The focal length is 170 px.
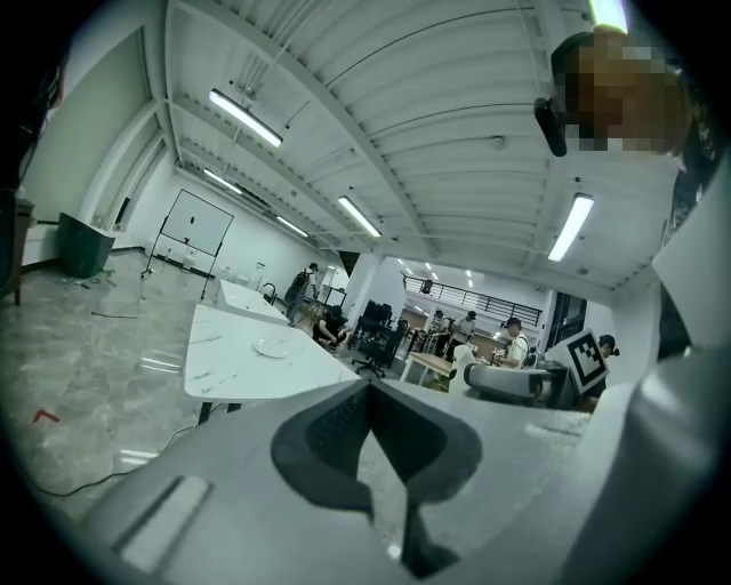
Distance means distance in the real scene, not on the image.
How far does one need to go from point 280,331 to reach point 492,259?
3.773m

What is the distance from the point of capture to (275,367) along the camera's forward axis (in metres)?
0.583

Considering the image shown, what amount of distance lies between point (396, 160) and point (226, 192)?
16.556 ft

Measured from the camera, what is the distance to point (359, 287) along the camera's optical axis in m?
4.830

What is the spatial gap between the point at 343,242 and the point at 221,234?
3291mm

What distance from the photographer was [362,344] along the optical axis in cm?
313.4

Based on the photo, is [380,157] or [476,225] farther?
[476,225]

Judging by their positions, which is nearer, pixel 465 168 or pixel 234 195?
pixel 465 168

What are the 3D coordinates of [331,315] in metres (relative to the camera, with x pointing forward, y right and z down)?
(3.390, -0.712, 0.457)

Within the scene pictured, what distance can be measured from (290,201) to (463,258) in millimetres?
4654

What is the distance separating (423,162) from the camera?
1.747 m

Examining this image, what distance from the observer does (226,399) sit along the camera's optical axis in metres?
0.314

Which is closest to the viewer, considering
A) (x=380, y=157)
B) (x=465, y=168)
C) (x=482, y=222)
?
(x=465, y=168)

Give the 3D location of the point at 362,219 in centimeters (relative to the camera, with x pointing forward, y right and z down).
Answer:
(316.5, -9.0, -141.4)

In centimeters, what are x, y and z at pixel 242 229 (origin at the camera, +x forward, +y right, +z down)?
(441.4, -380.2, -196.2)

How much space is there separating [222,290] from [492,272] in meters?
4.589

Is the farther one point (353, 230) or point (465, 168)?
point (353, 230)

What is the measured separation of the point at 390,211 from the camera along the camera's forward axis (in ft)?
10.309

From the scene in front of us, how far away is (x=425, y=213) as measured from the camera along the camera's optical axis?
270.3cm

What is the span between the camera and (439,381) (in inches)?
119.91

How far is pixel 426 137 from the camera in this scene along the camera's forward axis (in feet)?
4.571

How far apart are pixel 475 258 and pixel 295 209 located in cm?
501.9

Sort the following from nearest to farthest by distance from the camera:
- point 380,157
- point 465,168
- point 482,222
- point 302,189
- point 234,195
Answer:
point 465,168, point 380,157, point 482,222, point 302,189, point 234,195
